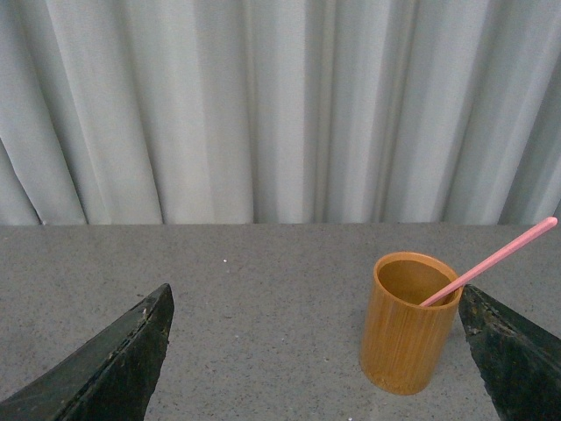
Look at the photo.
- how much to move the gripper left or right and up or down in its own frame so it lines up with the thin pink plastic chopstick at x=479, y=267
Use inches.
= right: 6.6, down: 4.9
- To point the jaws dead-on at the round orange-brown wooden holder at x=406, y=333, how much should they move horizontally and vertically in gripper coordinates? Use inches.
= right: 4.3, down: 7.4
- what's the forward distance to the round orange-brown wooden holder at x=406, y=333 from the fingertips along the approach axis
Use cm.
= 14.9
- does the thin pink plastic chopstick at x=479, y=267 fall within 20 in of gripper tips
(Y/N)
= Y
